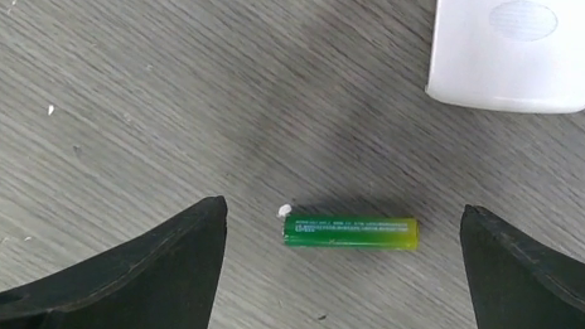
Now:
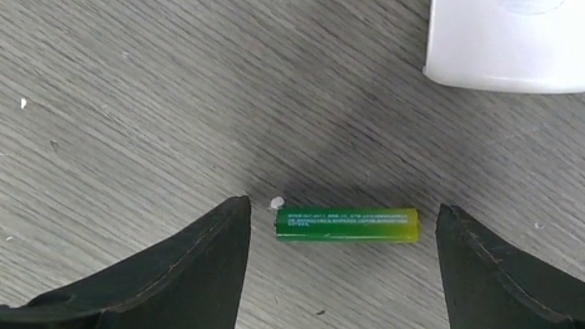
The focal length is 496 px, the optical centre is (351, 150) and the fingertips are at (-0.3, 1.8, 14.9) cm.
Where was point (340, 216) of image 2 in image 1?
[345, 223]
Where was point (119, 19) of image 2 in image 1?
[145, 34]
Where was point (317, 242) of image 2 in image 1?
[321, 248]
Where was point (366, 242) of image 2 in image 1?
[367, 249]
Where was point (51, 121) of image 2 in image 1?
[75, 127]
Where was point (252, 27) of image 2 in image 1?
[269, 45]
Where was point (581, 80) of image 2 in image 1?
[570, 101]
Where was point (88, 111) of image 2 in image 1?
[112, 119]
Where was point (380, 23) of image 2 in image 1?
[386, 44]
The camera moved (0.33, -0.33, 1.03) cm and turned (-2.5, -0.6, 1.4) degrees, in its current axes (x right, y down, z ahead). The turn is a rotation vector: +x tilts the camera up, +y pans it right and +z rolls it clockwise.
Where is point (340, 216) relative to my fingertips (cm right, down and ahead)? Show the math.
In image 1: (345, 223)
Lens distortion: small
With the camera's turn undone = (345, 223) rotated by (2.5, 0.6, -1.4) degrees = (352, 201)
Parallax in y = 201 - 216 = -15 px
Pixels from centre = 201 - 150 = 51 px
Depth = (focal length * move down - pixels from centre * move ahead) / parallax = (496 * (-0.33) - 51 * 1.03) / (-15) = (-163.68 - 52.53) / (-15) = -216.21 / (-15) = 14.4 cm
Right of the camera = (x - centre x) * depth / focal length = (340 - 351) * 14.4 / 496 = -0.3 cm
Down from the camera = (y - centre y) * depth / focal length = (216 - 150) * 14.4 / 496 = 1.9 cm
From the fingertips = (right, down, depth) - fingertips = (-0.3, 1.9, 14.4) - (-0.3, 1.8, 14.9) = (0.0, 0.1, -0.5) cm
If I closed now, would that point be between the fingertips? yes
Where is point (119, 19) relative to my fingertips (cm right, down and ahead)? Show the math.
In image 1: (145, 34)
Lens distortion: small
With the camera's turn undone = (145, 34) rotated by (2.5, 0.6, -1.4) degrees = (146, 17)
Parallax in x = 146 - 119 = 27 px
Pixels from centre = 146 - 351 = -205 px
Depth = (focal length * move right - pixels from centre * move ahead) / parallax = (496 * 0.33 - (-205) * 1.03) / 27 = (163.68 - (-211.15)) / 27 = 374.83 / 27 = 13.9 cm
Right of the camera = (x - centre x) * depth / focal length = (119 - 351) * 13.9 / 496 = -6.5 cm
Down from the camera = (y - centre y) * depth / focal length = (19 - 150) * 13.9 / 496 = -3.7 cm
From the fingertips = (right, down, depth) - fingertips = (-6.5, -3.7, 13.9) - (-0.3, 1.8, 14.9) = (-6.2, -5.5, -1.0) cm
If I closed now, would that point be between the fingertips? no
